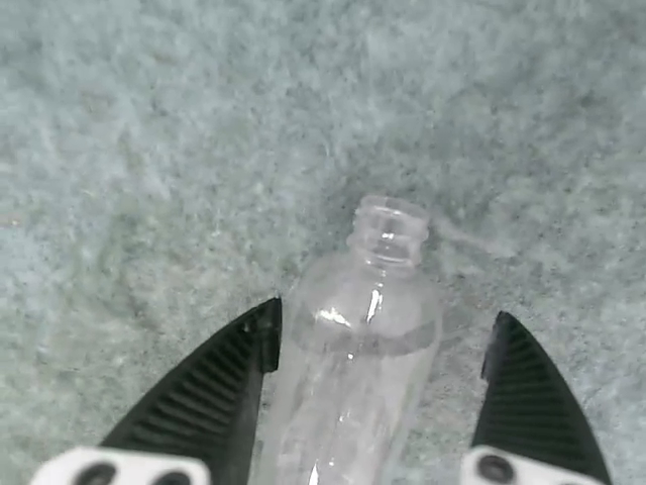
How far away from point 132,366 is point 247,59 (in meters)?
0.11

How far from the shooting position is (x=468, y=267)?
14.8 centimetres

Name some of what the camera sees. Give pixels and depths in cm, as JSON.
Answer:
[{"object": "uncapped bottle", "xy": [348, 394], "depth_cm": 14.8}]

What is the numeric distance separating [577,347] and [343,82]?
0.398ft

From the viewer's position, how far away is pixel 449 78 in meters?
0.13

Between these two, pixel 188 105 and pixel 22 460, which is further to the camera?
pixel 22 460

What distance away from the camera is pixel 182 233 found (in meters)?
0.14

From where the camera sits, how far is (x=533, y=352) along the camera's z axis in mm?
110

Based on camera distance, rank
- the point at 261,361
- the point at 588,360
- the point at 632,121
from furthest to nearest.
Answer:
the point at 588,360 > the point at 632,121 > the point at 261,361

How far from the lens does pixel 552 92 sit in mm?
131

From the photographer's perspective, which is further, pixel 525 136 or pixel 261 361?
pixel 525 136

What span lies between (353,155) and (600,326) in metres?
0.10

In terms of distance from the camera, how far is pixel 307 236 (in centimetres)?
14.2

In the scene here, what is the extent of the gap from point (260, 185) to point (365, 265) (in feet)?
0.13

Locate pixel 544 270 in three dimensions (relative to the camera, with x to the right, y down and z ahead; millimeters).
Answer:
(69, 9, 149)

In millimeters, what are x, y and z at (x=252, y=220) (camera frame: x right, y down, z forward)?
(-25, -7, 139)

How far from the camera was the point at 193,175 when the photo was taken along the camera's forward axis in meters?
0.13

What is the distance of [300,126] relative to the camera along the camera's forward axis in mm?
131
